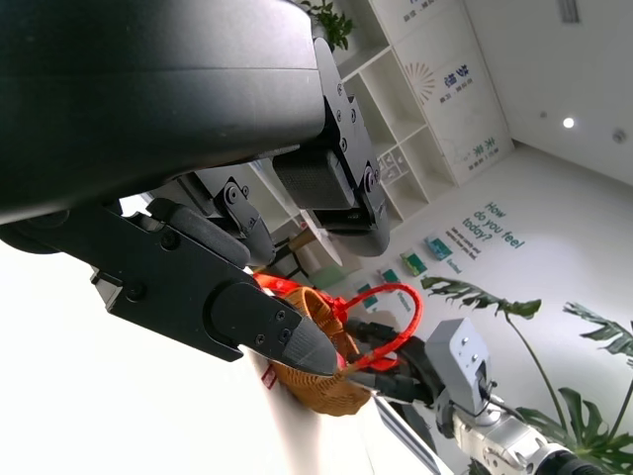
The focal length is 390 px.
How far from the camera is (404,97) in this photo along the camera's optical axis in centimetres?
377.0

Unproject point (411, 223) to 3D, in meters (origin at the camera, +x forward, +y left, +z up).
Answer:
(4.114, -0.944, 0.151)

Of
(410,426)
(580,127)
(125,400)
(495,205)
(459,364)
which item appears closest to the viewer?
(125,400)

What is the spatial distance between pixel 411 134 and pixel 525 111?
3.350 feet

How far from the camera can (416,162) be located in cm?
419.3

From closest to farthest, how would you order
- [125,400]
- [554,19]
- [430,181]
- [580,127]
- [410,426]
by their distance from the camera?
[125,400]
[410,426]
[554,19]
[580,127]
[430,181]

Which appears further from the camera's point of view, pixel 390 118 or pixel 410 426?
pixel 390 118

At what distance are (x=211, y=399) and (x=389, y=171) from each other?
3958mm

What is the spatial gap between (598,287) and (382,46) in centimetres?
260.9

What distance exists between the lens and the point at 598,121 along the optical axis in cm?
277.8

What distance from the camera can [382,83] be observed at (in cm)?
381.7

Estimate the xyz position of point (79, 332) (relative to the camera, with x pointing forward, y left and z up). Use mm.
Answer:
(285, 178, -70)

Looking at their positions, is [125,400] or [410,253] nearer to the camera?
[125,400]

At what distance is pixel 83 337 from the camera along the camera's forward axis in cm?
28.5

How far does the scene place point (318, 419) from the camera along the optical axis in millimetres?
565

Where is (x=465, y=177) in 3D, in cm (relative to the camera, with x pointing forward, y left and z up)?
(405.2, -148.6, 62.1)

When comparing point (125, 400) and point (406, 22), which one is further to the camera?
point (406, 22)

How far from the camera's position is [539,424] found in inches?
56.84

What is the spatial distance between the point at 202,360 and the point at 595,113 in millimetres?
3295

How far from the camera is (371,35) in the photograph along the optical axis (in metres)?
3.57

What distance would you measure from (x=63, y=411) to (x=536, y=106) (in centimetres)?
382.0

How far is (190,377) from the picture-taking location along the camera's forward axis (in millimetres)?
367

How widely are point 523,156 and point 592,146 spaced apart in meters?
0.81
